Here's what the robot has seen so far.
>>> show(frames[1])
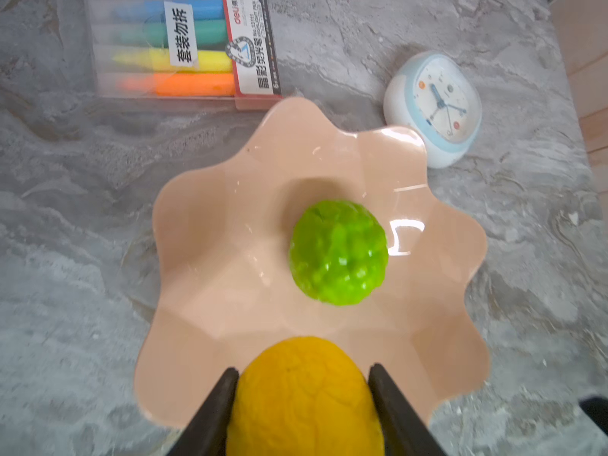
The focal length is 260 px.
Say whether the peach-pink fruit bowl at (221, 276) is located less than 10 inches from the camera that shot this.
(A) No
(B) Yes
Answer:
(B)
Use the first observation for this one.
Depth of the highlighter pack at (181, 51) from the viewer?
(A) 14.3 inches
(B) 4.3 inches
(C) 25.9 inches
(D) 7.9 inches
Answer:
(D)
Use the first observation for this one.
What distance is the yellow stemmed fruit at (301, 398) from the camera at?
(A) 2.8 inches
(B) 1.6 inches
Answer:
(A)
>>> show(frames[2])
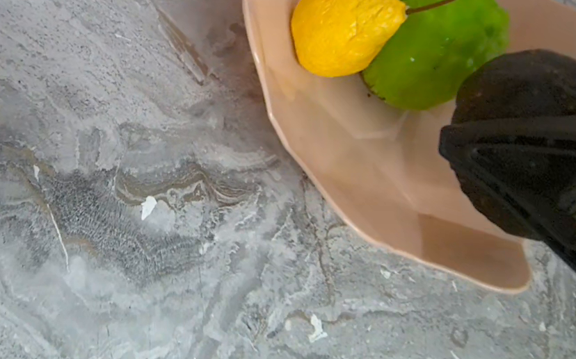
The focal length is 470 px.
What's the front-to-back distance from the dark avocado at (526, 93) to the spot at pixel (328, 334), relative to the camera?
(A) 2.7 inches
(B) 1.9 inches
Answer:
(B)
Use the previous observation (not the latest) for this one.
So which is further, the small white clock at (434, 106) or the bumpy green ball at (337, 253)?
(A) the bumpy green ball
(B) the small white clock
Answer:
(B)
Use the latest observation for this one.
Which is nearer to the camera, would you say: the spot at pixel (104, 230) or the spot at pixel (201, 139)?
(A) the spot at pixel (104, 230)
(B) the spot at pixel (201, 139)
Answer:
(A)
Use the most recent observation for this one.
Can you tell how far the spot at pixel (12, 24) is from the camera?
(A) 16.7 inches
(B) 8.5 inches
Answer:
(B)
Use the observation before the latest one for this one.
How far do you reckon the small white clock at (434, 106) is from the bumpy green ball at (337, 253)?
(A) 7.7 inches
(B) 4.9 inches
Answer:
(A)
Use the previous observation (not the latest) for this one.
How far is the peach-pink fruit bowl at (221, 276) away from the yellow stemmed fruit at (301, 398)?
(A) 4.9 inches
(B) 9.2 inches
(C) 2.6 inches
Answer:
(A)
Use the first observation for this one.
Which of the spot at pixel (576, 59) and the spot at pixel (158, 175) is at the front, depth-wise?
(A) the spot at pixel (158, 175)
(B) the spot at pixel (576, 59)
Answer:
(A)
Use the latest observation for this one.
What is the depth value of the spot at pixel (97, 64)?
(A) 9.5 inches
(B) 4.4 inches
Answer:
(A)
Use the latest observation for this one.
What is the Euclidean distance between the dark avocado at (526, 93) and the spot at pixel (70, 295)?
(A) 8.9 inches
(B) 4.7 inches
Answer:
(A)
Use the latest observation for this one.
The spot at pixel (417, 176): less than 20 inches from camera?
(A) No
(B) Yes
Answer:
(B)
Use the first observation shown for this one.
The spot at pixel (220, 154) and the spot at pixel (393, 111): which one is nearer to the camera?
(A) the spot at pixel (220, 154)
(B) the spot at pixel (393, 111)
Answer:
(A)
